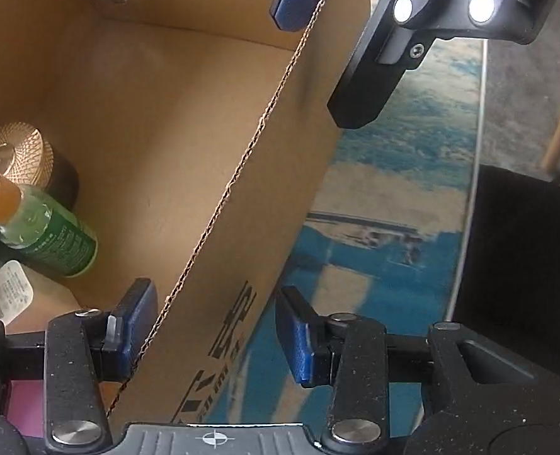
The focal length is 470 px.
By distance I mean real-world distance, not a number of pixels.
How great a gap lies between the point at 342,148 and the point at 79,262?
0.471ft

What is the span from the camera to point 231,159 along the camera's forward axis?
24.0 centimetres

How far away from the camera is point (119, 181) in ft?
0.81

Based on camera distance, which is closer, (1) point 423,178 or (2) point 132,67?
(1) point 423,178

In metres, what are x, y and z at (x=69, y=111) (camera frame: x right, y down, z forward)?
(-0.135, -0.074, 0.277)

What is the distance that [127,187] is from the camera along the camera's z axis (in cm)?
24.5

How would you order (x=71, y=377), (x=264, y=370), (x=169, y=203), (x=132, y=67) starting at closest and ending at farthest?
(x=71, y=377), (x=264, y=370), (x=169, y=203), (x=132, y=67)

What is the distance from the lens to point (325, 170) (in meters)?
0.22

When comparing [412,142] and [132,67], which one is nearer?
[412,142]

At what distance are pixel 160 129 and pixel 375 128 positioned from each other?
11.8 cm

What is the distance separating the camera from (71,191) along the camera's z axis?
0.24 metres

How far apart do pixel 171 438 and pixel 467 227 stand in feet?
0.58

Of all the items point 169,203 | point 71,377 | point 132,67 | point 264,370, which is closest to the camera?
point 71,377

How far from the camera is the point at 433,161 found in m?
0.22

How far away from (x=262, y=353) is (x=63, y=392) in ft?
0.46

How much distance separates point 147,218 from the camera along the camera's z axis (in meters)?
0.23

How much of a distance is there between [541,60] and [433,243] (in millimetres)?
824

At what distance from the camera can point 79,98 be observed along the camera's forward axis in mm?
279

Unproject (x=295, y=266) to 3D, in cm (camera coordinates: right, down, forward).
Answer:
(0.7, 1.7, 21.3)

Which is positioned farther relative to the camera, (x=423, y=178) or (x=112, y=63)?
(x=112, y=63)

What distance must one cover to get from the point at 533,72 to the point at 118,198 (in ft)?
2.81

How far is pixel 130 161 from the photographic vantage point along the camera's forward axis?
0.823ft

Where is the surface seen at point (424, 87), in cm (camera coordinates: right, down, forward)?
(7.5, -6.9, 22.5)
